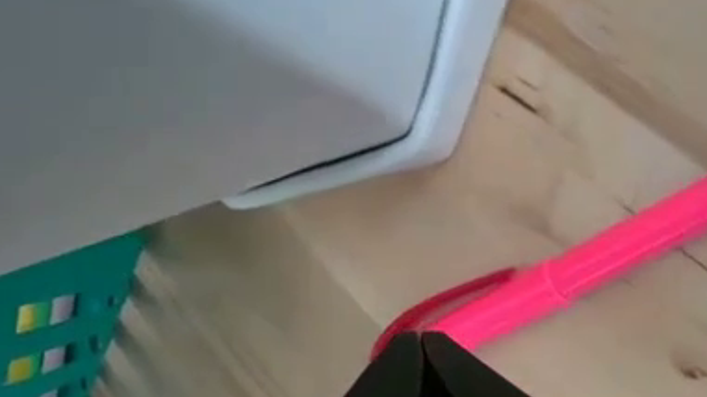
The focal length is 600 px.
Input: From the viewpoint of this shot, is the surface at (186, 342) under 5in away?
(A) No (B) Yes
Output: (A) No
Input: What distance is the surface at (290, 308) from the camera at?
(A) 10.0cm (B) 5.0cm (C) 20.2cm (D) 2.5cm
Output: (C) 20.2cm
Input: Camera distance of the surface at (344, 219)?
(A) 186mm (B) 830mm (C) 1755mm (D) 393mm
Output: (A) 186mm
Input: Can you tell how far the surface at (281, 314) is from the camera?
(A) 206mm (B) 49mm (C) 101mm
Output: (A) 206mm
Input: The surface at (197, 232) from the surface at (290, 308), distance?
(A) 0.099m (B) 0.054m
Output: (B) 0.054m
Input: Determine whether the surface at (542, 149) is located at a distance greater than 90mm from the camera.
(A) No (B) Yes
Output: (B) Yes
